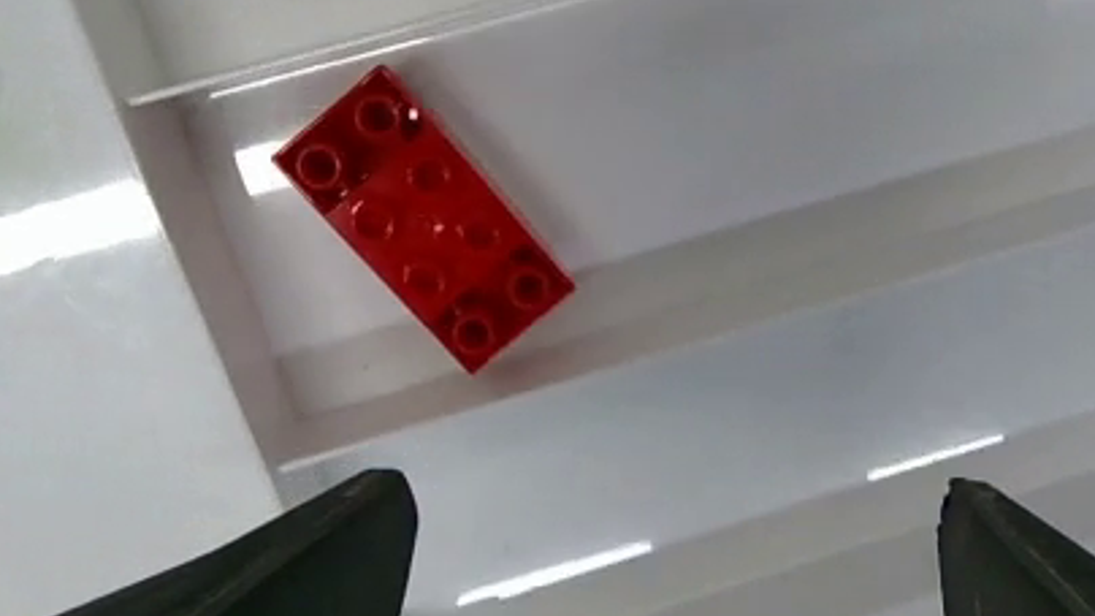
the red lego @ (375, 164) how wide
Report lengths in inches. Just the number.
1.2

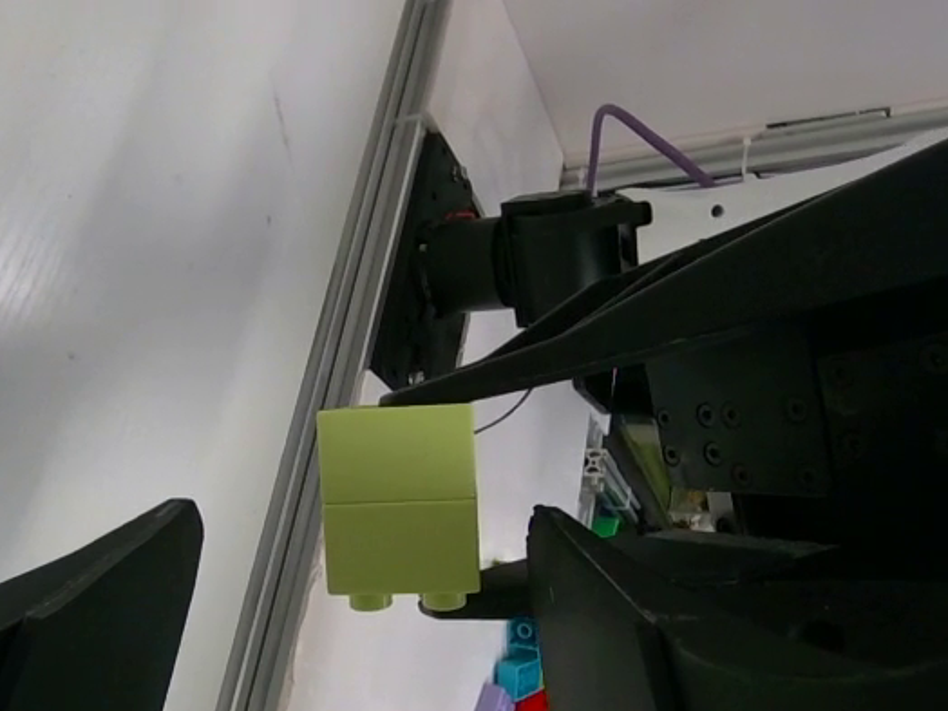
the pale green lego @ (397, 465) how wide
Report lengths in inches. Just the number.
1.2

